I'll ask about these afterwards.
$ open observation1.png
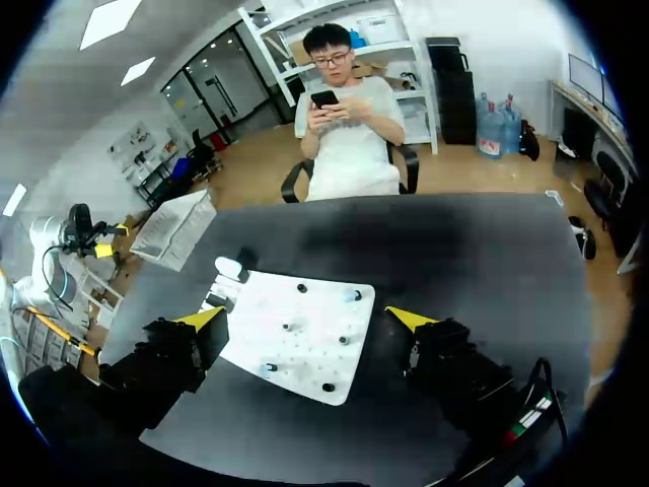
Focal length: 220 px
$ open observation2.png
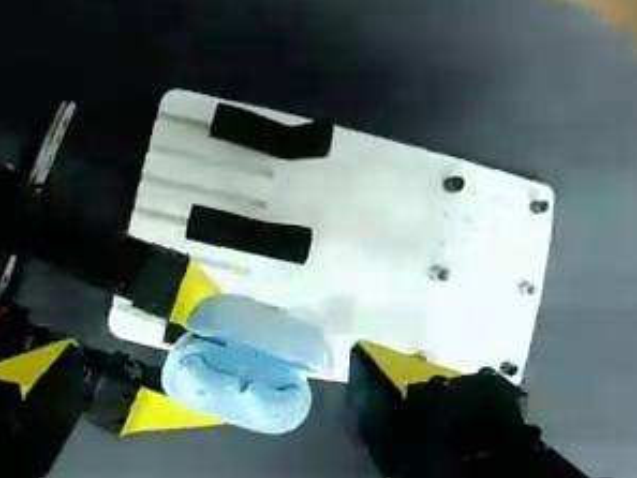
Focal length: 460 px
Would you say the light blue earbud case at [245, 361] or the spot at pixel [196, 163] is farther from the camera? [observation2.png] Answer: the spot at pixel [196, 163]
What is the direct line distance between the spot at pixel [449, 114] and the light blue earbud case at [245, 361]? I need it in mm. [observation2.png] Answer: 243 mm
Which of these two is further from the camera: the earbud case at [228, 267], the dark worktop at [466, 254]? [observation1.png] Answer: the earbud case
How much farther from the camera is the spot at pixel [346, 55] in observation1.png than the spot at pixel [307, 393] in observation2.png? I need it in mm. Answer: 465 mm
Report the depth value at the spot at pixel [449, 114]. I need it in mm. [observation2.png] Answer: 311 mm
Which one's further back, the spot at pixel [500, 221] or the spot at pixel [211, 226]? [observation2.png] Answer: the spot at pixel [500, 221]
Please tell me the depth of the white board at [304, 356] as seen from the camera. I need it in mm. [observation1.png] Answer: 238 mm
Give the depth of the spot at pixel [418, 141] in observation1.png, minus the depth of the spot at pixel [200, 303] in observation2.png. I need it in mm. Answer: 1573 mm
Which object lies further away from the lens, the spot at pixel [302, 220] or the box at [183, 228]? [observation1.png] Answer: the box at [183, 228]
